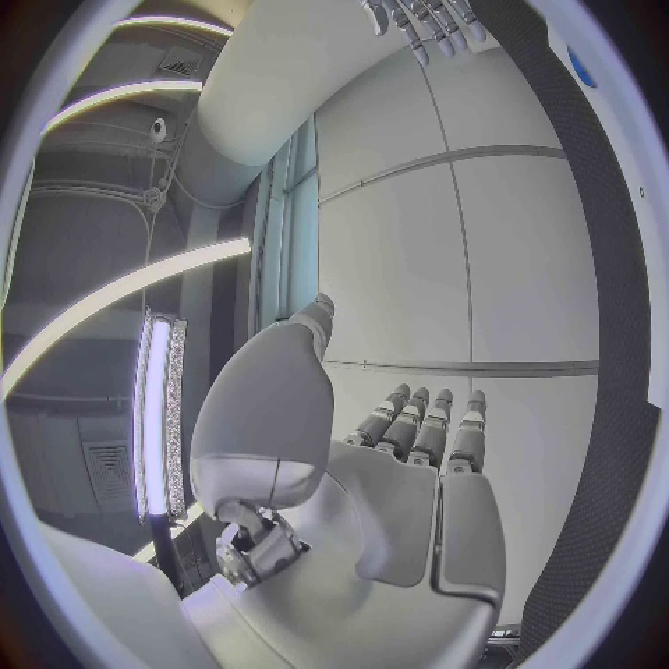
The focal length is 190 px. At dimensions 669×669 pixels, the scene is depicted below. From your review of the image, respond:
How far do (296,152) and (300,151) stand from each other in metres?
0.065

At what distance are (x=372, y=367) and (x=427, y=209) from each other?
0.671 meters

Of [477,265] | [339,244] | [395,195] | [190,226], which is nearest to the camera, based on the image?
[477,265]

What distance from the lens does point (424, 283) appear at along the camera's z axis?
0.789 m

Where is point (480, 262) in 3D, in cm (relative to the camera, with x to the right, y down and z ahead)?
(59.4, -24.9, 63.9)

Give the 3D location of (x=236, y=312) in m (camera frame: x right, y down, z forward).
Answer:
(-0.931, -0.179, 1.594)

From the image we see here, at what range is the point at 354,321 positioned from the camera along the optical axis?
3.318 feet

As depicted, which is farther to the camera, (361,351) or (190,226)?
(190,226)

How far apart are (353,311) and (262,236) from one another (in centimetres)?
114.7

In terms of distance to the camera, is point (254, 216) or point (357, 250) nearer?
point (357, 250)

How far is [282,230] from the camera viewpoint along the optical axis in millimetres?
1761

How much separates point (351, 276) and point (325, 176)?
0.592 meters

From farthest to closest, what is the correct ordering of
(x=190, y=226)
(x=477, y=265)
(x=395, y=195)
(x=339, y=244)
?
(x=190, y=226), (x=339, y=244), (x=395, y=195), (x=477, y=265)

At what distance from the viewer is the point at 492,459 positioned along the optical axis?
1.724ft

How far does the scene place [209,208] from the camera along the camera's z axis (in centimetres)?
142.7

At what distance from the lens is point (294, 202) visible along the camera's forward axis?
1660 millimetres

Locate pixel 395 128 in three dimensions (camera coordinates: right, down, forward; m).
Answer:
(0.312, -0.910, 0.769)

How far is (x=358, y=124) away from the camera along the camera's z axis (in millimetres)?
883

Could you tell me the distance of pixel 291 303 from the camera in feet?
5.708

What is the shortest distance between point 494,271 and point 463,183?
0.346 meters

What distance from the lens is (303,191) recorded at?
1586 millimetres

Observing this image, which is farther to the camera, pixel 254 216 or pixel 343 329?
pixel 254 216

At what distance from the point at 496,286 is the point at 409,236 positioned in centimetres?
43.3
